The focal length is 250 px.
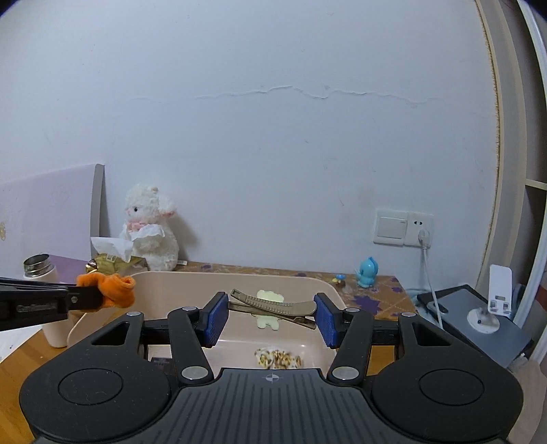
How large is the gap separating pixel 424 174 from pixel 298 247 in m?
0.389

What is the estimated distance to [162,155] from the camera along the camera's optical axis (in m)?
0.630

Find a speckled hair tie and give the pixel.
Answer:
(277, 358)

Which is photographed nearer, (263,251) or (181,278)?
(181,278)

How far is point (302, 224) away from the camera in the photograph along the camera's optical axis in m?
0.643

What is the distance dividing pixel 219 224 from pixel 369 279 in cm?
40.6

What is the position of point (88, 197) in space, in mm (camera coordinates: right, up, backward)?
(-560, 130, -625)

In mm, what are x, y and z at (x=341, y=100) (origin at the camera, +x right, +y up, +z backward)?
(169, 338, -537)

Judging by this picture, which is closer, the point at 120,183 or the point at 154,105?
the point at 154,105

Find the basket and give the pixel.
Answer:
[328, 290]

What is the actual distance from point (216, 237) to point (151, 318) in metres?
0.345

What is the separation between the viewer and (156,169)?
643mm

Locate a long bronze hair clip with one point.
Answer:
(274, 303)

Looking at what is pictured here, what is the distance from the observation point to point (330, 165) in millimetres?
590

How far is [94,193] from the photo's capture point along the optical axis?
2.088ft

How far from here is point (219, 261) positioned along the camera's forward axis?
0.703 meters

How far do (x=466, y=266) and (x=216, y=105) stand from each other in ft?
2.791

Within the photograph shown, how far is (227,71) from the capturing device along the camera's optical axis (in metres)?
0.544

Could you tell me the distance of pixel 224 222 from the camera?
667 mm

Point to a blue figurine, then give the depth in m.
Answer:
(369, 272), 0.568 m

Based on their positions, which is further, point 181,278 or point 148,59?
point 148,59
